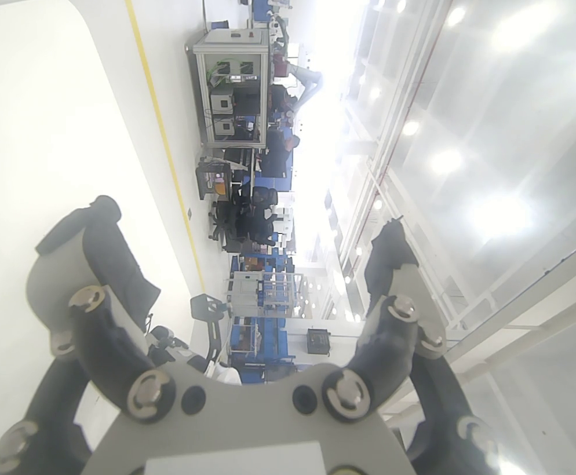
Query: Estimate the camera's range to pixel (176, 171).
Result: Looks like 2439 mm.
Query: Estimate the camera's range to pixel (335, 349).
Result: Looks like 7065 mm.
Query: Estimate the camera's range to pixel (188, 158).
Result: Looks like 2793 mm.
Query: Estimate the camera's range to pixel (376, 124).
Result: Looks like 7096 mm.
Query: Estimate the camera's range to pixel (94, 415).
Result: Looks like 410 mm.
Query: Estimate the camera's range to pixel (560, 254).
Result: Looks like 3976 mm.
